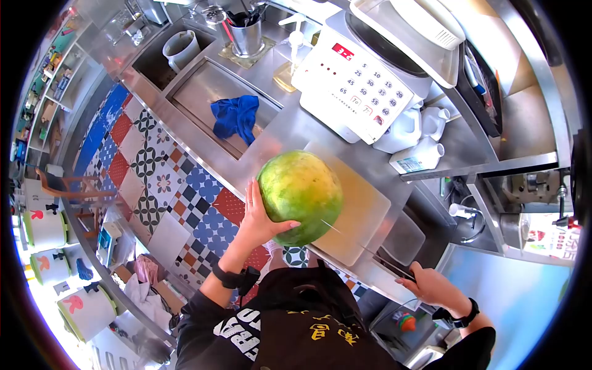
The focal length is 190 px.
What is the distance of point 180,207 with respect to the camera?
1.348 meters

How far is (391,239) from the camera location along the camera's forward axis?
0.869 metres

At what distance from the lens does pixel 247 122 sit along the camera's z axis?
2.094 feet

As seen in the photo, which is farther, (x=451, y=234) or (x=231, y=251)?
(x=451, y=234)

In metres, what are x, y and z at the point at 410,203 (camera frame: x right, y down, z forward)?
(0.621, 0.143, 0.910)

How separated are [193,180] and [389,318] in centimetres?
217.0

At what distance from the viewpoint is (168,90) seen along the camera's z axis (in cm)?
59.8

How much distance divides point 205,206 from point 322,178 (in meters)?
1.280

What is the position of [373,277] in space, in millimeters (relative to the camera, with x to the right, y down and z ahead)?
(297, 393, 634)

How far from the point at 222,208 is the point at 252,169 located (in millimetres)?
910

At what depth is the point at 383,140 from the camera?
0.588 meters

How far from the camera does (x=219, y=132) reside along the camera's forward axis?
24.97 inches

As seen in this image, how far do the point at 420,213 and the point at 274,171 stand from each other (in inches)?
35.43

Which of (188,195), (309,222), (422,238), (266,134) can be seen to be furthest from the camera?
(188,195)

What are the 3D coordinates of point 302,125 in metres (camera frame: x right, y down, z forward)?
(0.016, -0.224, 0.794)

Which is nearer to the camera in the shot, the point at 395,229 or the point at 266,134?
the point at 266,134

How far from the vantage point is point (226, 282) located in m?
0.309

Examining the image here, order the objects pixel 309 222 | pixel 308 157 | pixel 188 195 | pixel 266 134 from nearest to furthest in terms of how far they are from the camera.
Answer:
pixel 309 222 → pixel 308 157 → pixel 266 134 → pixel 188 195

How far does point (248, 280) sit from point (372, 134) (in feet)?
1.279

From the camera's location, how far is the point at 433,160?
0.473 m

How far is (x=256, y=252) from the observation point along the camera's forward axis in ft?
4.643

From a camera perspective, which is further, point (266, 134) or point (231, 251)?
point (266, 134)

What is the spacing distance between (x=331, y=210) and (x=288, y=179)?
126 millimetres
